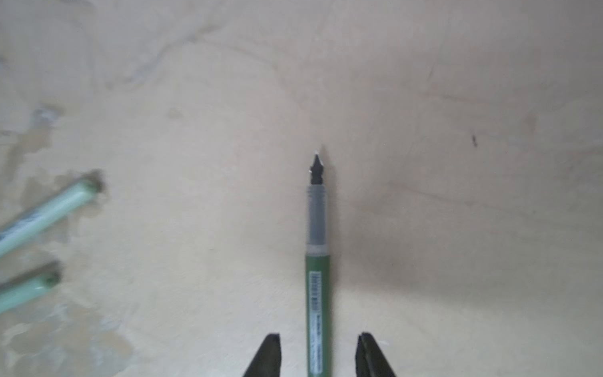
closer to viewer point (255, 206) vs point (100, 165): point (255, 206)
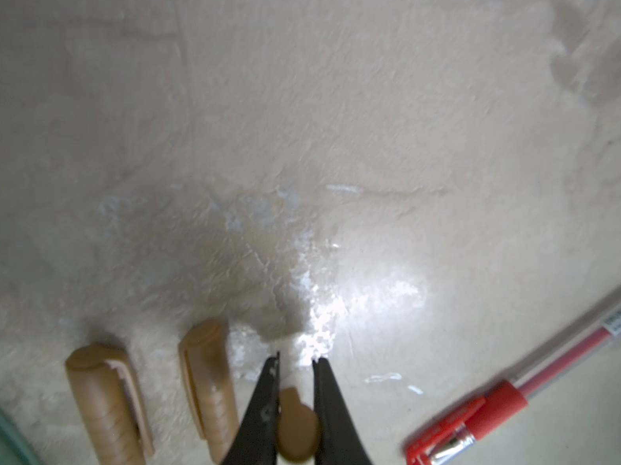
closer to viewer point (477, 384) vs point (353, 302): point (353, 302)
